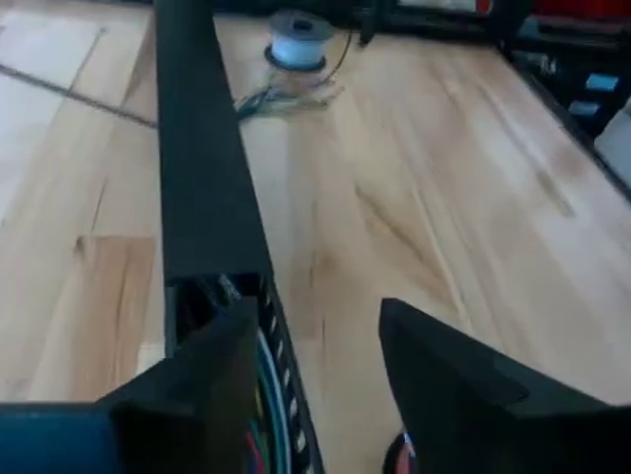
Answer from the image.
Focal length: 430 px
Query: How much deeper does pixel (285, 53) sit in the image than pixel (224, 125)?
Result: About 158mm
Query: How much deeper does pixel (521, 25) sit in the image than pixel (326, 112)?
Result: About 164mm
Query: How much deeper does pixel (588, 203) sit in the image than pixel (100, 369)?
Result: About 180mm
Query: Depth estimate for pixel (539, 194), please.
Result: About 373mm
